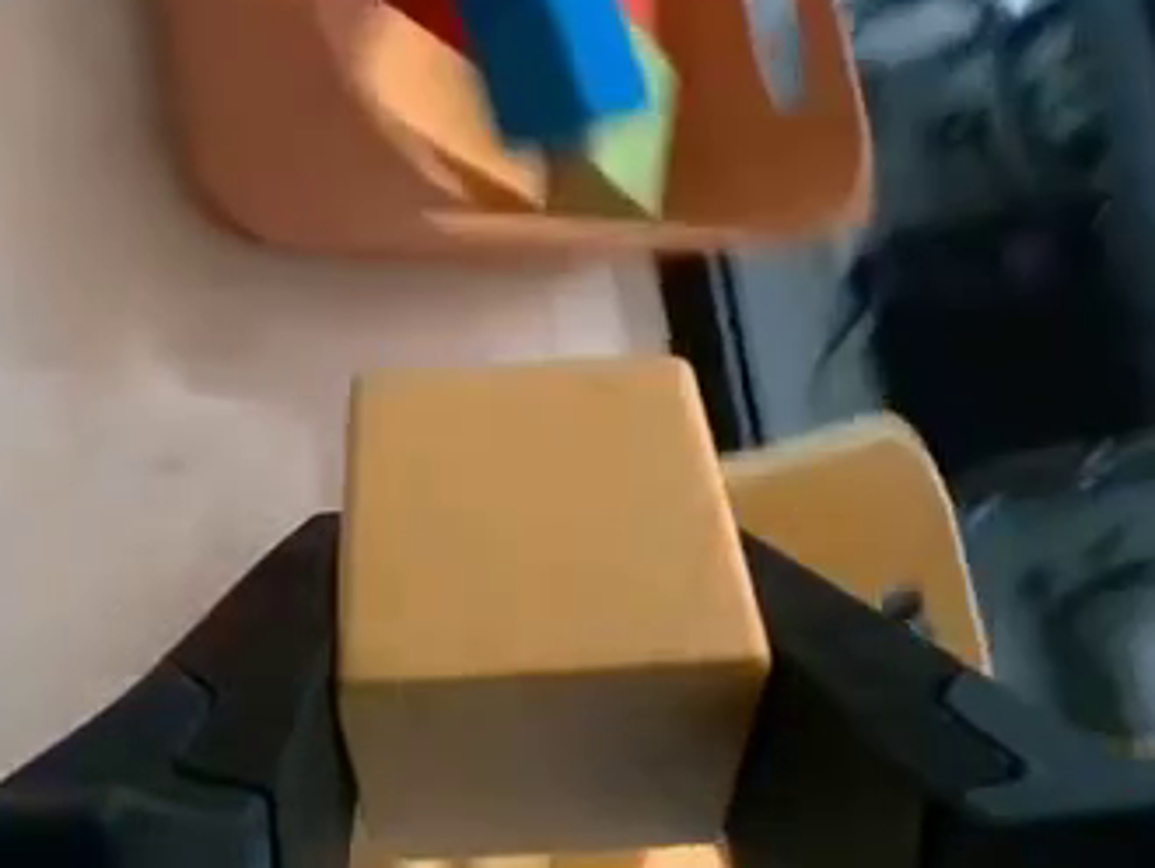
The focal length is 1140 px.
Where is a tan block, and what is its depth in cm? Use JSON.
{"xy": [551, 631], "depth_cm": 8.0}
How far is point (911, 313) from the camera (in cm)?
242.4
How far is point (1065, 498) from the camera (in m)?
2.54
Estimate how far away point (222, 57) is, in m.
0.24
